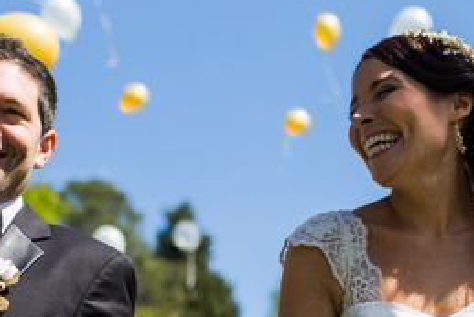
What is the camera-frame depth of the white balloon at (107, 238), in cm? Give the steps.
Opposite edges: (93, 231), (126, 249)
Real size across the line of sight: about 38.7 cm
Apparent size = sqrt((126 - 93)^2 + (249 - 231)^2) = 38 px
Focal length: about 1150 px
Depth = focal length * real size / apparent size = 1150 * 38.7 / 38 = 1171.2 cm
